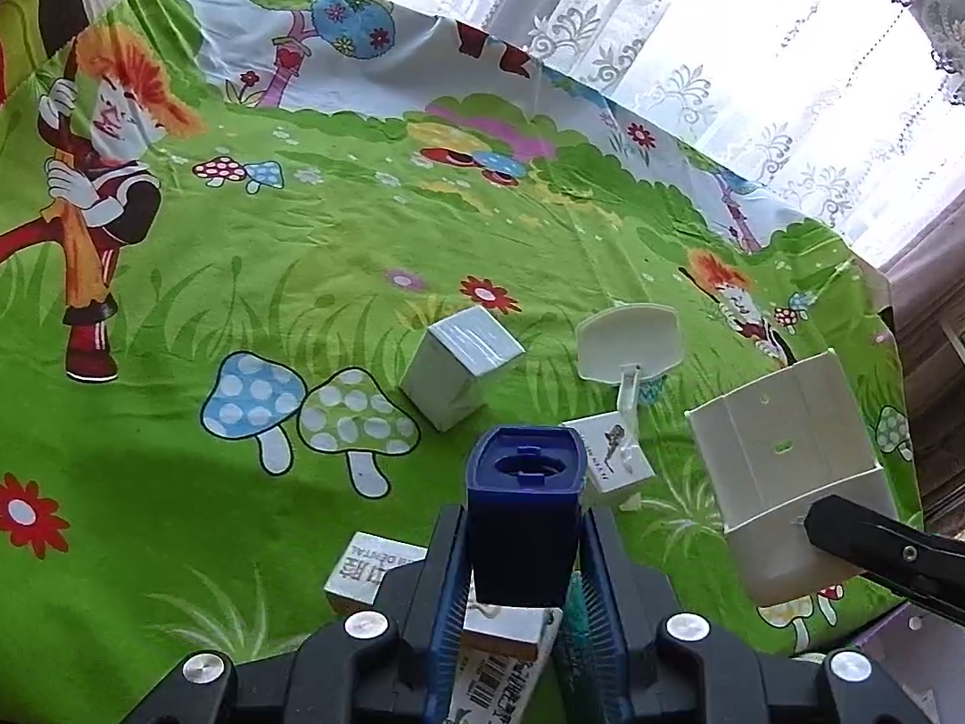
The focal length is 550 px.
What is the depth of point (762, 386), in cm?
19.2
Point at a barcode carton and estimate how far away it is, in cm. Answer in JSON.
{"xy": [500, 686], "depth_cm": 17.7}
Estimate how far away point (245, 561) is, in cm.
18.4
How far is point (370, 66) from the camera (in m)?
0.476
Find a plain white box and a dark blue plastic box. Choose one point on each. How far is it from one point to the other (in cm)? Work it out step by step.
Plain white box: at (460, 366), depth ≈ 24.2 cm
Dark blue plastic box: at (523, 513), depth ≈ 10.9 cm
Offset across the image ≈ 4.2 cm
Depth offset = 24.2 − 10.9 = 13.3 cm
Total distance = √(offset across the image² + depth offset²) = √(4.2² + 13.3²) = 13.9 cm
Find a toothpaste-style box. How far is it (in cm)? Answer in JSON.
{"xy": [367, 566], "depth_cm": 19.1}
